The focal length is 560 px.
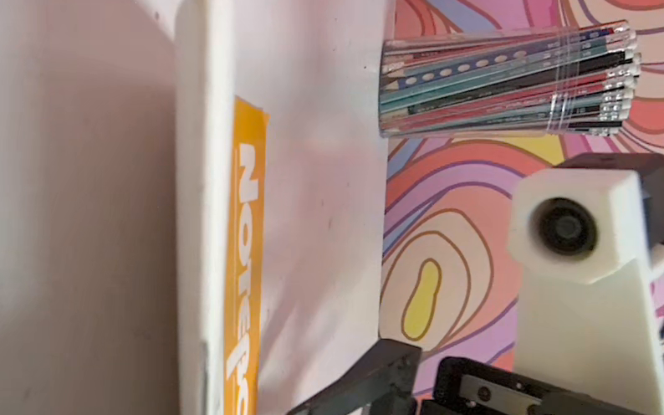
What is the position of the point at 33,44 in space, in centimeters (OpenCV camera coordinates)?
(-4.1, -2.1, 7.2)

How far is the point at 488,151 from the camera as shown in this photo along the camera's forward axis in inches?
27.49

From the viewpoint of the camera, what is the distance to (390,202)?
718mm

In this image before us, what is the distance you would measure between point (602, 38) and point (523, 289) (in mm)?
341

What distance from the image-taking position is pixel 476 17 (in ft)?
2.283

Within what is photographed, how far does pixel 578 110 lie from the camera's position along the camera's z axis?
1.713ft

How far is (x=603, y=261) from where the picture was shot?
21.3 centimetres

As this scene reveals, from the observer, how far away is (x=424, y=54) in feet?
1.757

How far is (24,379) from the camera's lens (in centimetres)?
7.8

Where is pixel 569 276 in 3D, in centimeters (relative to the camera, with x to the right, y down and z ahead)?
(7.7, 2.3, 21.9)

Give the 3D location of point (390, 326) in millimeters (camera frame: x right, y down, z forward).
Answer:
(64, 139, 720)

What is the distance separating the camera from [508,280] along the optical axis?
698 millimetres

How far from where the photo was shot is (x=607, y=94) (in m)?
0.511
